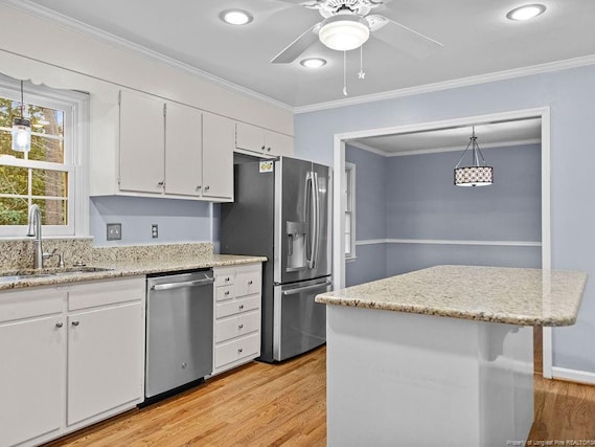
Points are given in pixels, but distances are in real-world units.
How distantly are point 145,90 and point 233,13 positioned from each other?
984 millimetres

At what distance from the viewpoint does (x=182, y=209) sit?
3893mm

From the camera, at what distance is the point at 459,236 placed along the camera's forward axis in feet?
23.5

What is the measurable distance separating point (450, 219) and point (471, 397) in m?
5.99

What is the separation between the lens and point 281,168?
152 inches

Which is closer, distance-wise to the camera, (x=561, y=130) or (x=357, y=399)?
(x=357, y=399)

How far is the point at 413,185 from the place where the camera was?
7480mm

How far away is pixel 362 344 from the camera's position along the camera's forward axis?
1781 mm

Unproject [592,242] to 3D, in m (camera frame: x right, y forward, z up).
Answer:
(2.17, 3.42, -0.14)

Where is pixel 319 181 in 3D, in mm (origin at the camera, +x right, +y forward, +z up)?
(206, 4316, 395)

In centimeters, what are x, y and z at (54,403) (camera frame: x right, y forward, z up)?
(-126, 233, -93)

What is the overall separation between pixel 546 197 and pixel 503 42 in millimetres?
1230

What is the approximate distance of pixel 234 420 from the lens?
2.73 metres

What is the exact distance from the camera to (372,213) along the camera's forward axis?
7.13 m

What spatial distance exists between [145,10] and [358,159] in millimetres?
4369

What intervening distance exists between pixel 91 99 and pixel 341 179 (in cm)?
242

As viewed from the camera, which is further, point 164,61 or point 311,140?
point 311,140

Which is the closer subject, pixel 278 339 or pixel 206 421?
pixel 206 421

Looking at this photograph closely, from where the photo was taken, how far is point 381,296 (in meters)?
1.79

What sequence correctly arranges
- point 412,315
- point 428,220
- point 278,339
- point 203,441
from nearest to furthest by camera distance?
point 412,315 < point 203,441 < point 278,339 < point 428,220

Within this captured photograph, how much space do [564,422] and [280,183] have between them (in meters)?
2.55

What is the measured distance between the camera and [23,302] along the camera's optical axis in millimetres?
2198

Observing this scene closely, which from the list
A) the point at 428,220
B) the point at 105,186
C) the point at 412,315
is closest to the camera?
the point at 412,315
